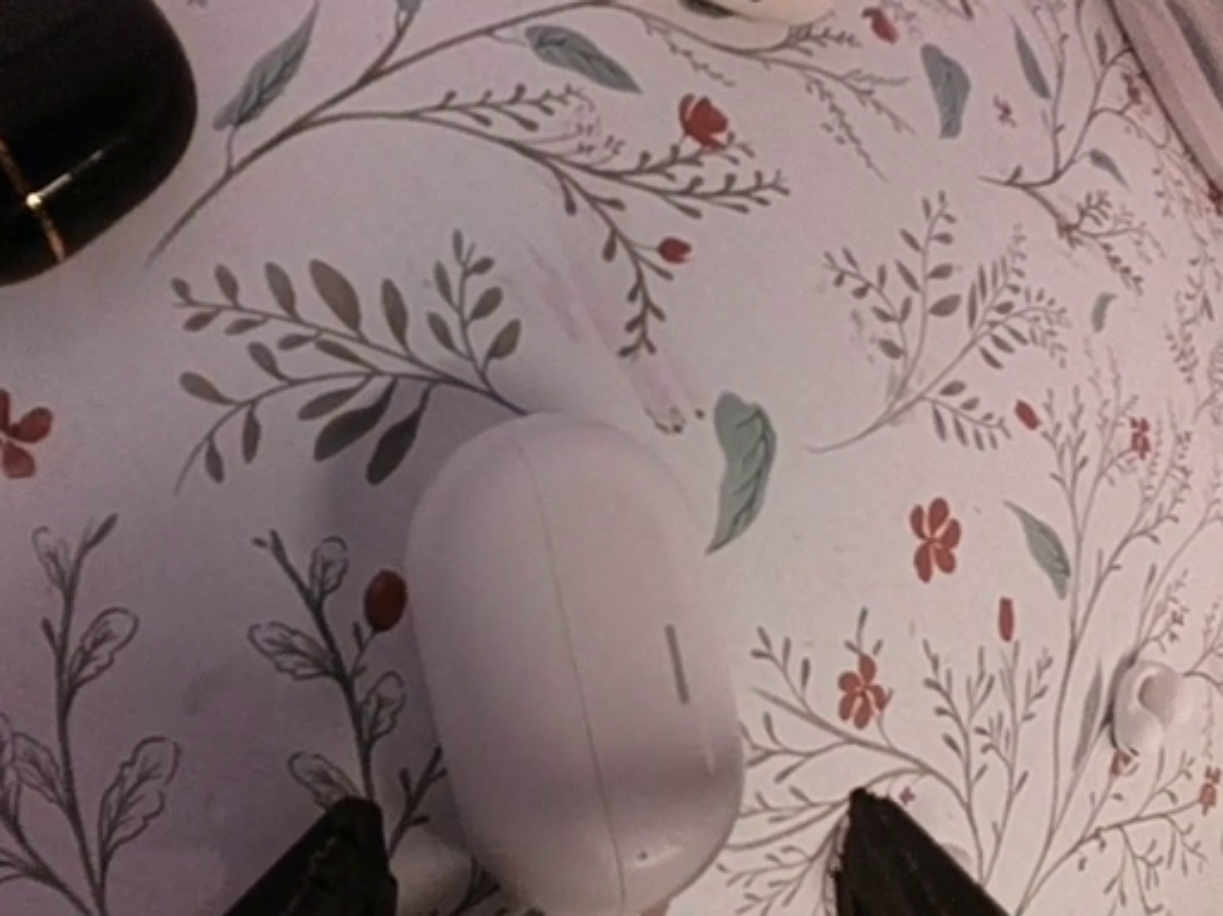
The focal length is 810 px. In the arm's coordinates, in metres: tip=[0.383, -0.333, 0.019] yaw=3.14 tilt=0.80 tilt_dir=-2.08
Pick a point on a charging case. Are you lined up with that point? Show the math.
Charging case: at (572, 667)
Going straight down, the gripper lands at: (613, 839)
Gap right in the picture ≈ -0.008 m
Gap up in the picture ≈ 0.023 m
Picture right, in the arm's axes = (cos(yaw), sin(yaw)) = (cos(3.14), sin(3.14)) = (-1.000, 0.002)
Picture up, in the arm's axes = (-sin(yaw), cos(yaw)) = (-0.002, -1.000)
Move = gap right × picture right + gap up × picture up = -0.008 × (-1.000, 0.002) + 0.023 × (-0.002, -1.000) = (0.008, -0.023) m
New position = tip + move = (0.383, -0.333) + (0.008, -0.023) = (0.391, -0.356) m
Distance to move = √(0.008² + (-0.023)²) = 0.024 m
Lined up (within 0.02 m)? 0.024 ≥ 0.02, so no
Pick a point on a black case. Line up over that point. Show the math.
Black case: at (13, 96)
Going straight down, the gripper lands at: (613, 839)
Gap right in the picture ≈ -0.081 m
Gap up in the picture ≈ 0.084 m
Picture right, in the arm's axes = (cos(yaw), sin(yaw)) = (cos(3.14), sin(3.14)) = (-1.000, 0.002)
Picture up, in the arm's axes = (-sin(yaw), cos(yaw)) = (-0.002, -1.000)
Move = gap right × picture right + gap up × picture up = -0.081 × (-1.000, 0.002) + 0.084 × (-0.002, -1.000) = (0.081, -0.084) m
New position = tip + move = (0.383, -0.333) + (0.081, -0.084) = (0.464, -0.417) m
Distance to move = √(0.081² + (-0.084)²) = 0.117 m
Lined up before moving (within 0.02 m)? 0.117 ≥ 0.02, so no
